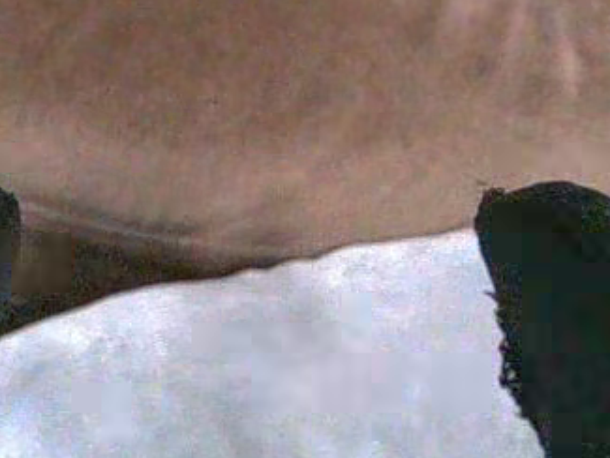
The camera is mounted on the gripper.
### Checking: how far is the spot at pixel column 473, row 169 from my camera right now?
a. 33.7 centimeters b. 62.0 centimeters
a.

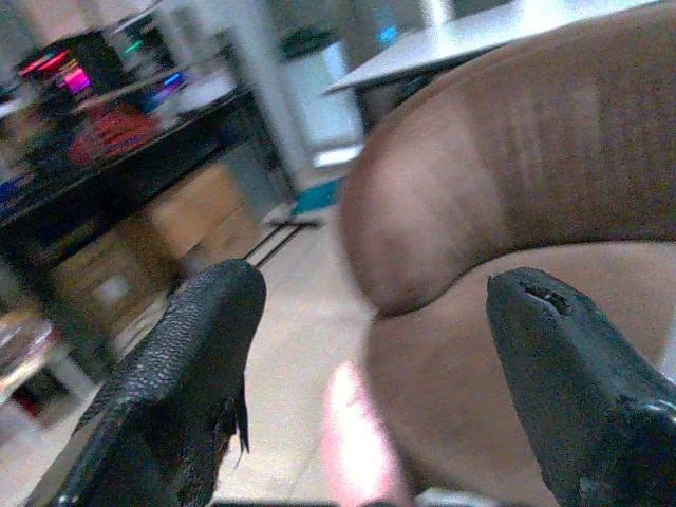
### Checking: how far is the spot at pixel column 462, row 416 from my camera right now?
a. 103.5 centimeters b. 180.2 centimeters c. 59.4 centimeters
c.

